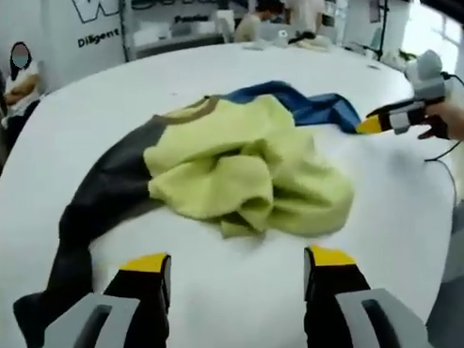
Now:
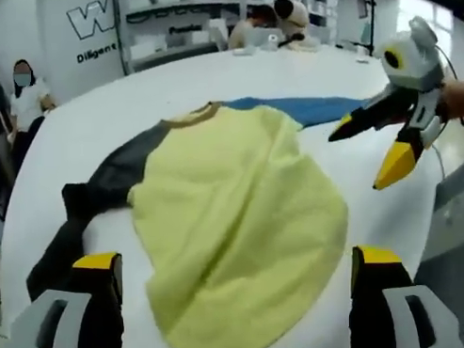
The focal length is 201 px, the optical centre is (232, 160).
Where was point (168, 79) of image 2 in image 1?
[172, 68]
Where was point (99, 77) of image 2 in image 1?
[99, 62]
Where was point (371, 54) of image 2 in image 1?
[379, 59]
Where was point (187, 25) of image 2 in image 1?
[194, 15]
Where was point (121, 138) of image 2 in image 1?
[115, 134]
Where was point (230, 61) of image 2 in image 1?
[237, 54]
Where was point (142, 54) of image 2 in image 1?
[145, 41]
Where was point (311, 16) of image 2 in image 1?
[320, 15]
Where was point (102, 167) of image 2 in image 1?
[90, 169]
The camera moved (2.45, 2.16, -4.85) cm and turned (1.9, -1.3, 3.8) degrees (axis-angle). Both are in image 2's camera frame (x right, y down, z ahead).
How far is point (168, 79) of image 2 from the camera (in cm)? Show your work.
In image 1: (172, 68)
Lens distortion: too large to triangulate
Depth by eye: about 67.4 cm
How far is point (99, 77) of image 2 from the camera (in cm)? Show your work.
In image 1: (99, 62)
Lens distortion: too large to triangulate
Depth by eye: about 192.7 cm
